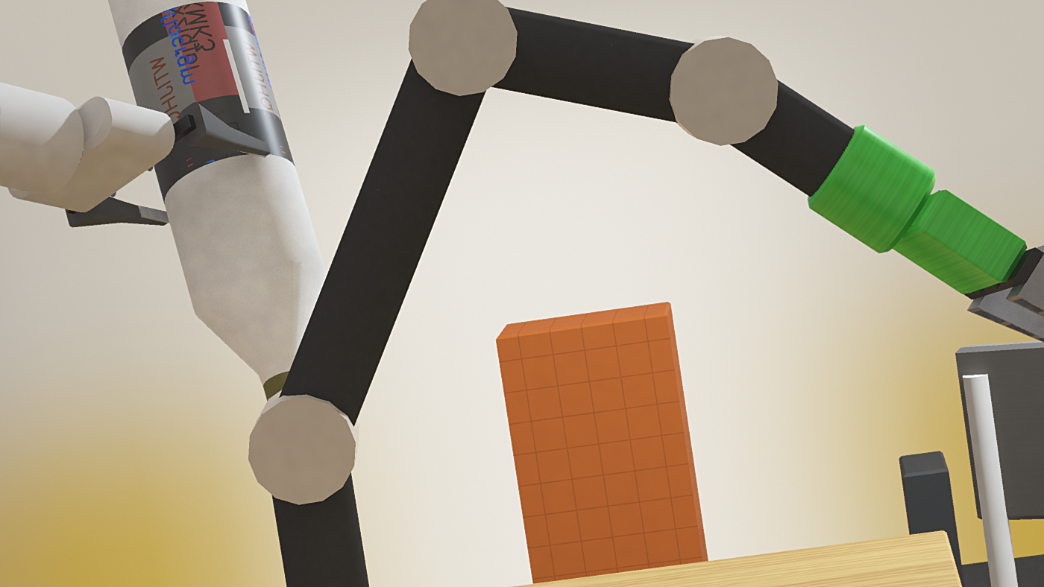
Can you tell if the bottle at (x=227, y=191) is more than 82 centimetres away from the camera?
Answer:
yes
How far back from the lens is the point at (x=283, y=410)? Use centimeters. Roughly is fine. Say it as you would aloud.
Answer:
one hundred forty-nine centimetres
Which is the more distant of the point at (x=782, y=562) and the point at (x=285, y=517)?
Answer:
the point at (x=782, y=562)
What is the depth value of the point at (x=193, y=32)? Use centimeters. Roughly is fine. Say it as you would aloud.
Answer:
one hundred ninety centimetres
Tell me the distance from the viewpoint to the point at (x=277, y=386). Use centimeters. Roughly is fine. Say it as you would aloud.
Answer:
one hundred eighty-three centimetres
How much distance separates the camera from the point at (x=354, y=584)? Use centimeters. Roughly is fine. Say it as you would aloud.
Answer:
one hundred fifty-two centimetres
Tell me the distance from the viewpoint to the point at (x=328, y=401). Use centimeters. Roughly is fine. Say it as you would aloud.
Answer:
one hundred fifty centimetres
